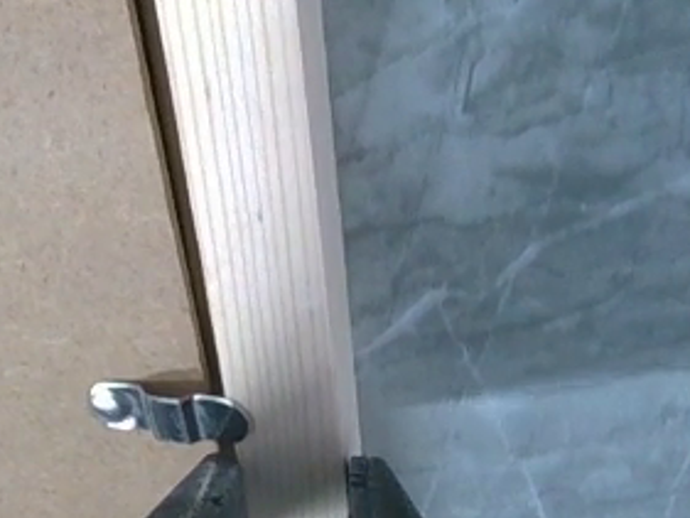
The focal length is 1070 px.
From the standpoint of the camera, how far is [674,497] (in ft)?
0.55

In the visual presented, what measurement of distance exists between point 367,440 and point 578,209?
50mm

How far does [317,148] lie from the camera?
0.445 ft

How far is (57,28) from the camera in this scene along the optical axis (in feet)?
0.44

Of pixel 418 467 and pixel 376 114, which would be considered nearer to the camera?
pixel 376 114

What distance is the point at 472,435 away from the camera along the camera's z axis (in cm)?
16.4

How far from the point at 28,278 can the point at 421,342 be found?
58mm

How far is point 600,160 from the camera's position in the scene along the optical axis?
139mm

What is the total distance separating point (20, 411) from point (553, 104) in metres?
0.09

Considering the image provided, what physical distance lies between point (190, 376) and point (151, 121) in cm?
4.1

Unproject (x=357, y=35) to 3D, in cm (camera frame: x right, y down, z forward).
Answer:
(0.1, -2.7, 13.3)

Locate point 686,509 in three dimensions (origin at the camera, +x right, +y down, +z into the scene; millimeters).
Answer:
(55, 40, 168)

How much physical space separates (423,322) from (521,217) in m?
0.02

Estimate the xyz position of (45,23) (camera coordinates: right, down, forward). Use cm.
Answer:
(-3.7, -2.9, 13.5)

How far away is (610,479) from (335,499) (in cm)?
4.3

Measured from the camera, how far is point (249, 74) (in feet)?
0.43

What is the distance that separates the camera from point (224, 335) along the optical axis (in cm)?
15.0

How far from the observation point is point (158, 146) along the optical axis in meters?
0.14

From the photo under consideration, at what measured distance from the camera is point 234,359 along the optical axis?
152 millimetres

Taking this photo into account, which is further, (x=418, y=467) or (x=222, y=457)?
(x=418, y=467)
